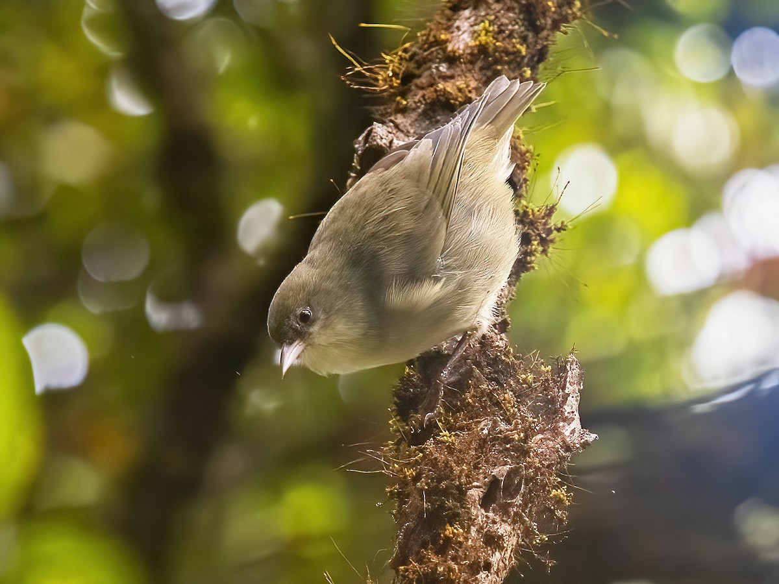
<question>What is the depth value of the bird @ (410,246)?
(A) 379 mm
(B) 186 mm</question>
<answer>(B)</answer>
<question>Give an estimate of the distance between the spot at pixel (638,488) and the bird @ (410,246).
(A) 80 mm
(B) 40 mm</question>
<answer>(A)</answer>
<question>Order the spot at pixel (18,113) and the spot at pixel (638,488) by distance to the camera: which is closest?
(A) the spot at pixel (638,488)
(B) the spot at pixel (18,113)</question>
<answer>(A)</answer>
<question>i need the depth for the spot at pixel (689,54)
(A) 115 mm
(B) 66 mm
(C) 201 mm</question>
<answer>(C)</answer>
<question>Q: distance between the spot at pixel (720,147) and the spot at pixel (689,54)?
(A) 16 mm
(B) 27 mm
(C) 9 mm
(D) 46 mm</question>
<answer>(B)</answer>
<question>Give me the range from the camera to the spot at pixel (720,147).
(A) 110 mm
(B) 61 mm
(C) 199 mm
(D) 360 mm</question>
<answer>(C)</answer>
